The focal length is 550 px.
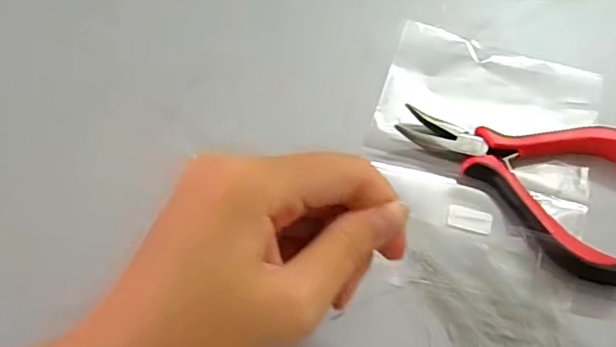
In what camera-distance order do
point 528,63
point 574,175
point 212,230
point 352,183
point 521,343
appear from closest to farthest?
1. point 212,230
2. point 352,183
3. point 521,343
4. point 574,175
5. point 528,63

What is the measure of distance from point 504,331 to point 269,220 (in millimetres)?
123

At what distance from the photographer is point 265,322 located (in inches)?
6.11

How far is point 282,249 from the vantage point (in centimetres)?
17.6

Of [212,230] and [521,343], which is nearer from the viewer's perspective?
[212,230]

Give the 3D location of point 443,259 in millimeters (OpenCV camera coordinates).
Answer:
(59, 38, 240)

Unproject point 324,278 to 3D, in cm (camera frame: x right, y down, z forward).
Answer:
(0.5, 3.2, 16.8)

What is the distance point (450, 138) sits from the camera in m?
0.26

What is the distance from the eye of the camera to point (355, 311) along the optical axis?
236mm

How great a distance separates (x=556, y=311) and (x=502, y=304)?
23 mm

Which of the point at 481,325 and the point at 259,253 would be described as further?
the point at 481,325

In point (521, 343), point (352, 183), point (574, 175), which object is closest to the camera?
point (352, 183)

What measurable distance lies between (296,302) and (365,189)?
0.05m

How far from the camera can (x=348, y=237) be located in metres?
0.18

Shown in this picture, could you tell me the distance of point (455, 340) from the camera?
0.748 ft

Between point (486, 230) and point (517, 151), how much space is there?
42mm

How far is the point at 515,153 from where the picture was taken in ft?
0.84

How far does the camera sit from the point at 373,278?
23.7cm

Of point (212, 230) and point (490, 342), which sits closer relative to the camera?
point (212, 230)

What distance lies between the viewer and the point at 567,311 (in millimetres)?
232

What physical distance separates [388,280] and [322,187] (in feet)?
0.26

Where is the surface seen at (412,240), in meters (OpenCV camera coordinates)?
(0.047, 0.030, 0.244)

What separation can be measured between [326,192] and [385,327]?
86mm
